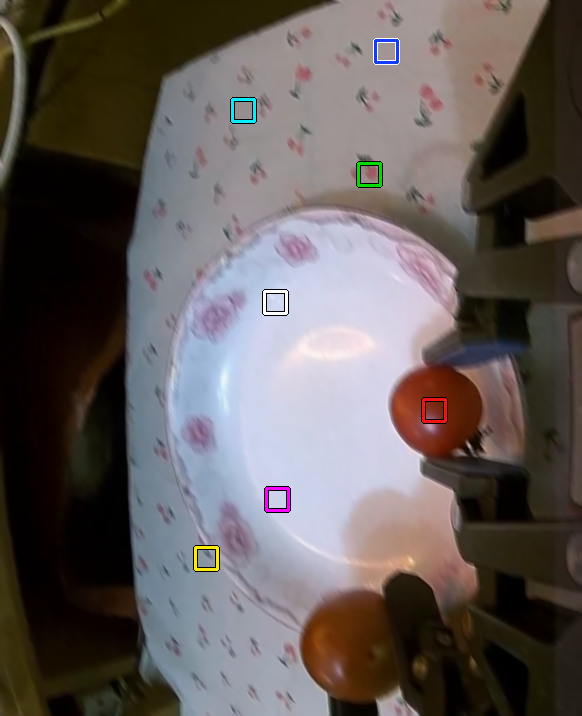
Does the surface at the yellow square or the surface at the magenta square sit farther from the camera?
the surface at the yellow square
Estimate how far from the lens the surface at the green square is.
21.0cm
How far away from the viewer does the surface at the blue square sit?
19.9cm
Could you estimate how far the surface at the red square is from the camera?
12.7cm
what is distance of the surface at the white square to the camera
23.2cm
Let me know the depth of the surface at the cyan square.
26.1cm
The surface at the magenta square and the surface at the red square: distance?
13.5cm
